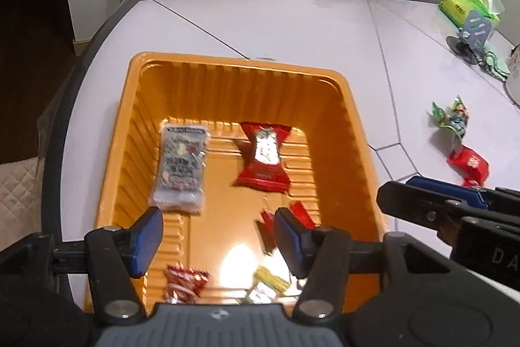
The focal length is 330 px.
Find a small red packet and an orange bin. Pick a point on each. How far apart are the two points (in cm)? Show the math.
Small red packet: at (263, 173), depth ≈ 30.1 cm
Orange bin: at (179, 89), depth ≈ 32.5 cm
Difference in the image plane ≈ 11.3 cm
Depth difference = 32.5 - 30.1 = 2.4 cm
Straight-line distance = sqrt(difference in the image plane^2 + depth difference^2) = sqrt(11.3^2 + 2.4^2) = 11.6 cm
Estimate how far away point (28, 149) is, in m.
1.135
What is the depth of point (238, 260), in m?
0.266
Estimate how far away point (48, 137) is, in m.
0.323
